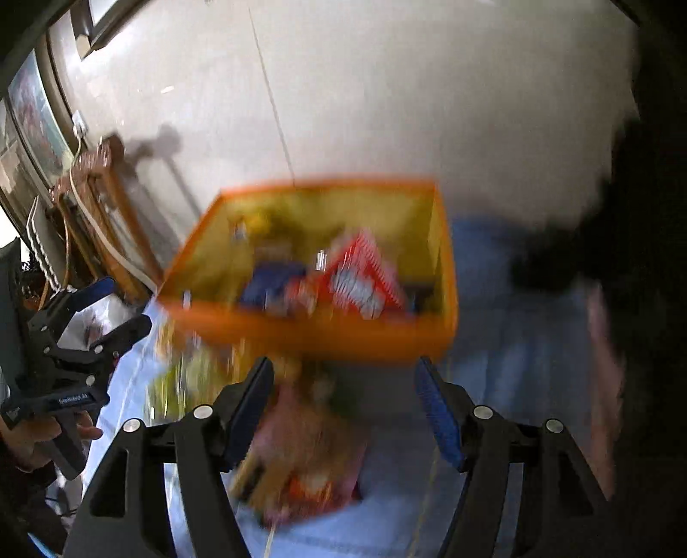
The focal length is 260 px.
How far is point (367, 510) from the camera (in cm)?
20.8
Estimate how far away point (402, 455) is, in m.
0.241
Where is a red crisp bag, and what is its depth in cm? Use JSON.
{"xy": [359, 281], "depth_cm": 27.1}
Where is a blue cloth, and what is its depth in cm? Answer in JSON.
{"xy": [518, 355], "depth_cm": 28.2}
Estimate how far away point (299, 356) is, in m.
0.293
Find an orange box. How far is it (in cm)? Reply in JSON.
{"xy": [404, 213], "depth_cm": 36.4}
